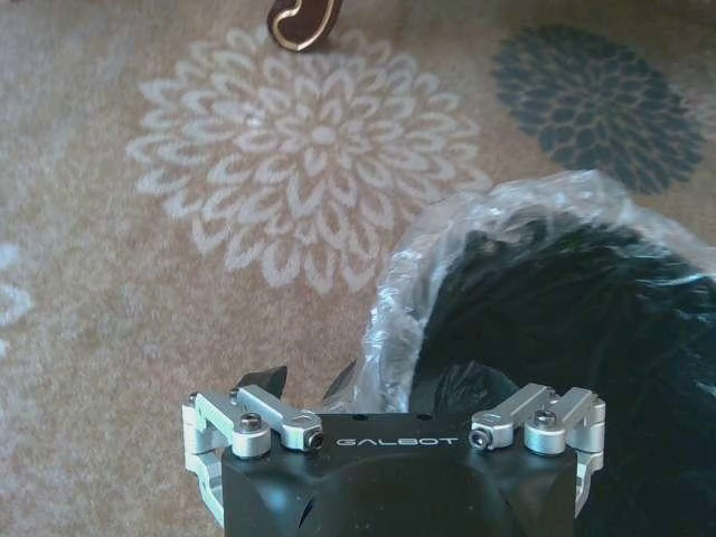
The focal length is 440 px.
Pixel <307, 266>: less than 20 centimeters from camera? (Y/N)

N

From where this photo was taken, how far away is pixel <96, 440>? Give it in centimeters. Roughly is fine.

37 centimeters

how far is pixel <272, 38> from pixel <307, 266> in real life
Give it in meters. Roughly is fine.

0.37 meters

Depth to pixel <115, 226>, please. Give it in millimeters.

458 millimeters

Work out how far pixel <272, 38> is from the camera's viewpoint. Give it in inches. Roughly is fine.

25 inches

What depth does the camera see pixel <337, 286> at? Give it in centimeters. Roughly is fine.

48 centimeters

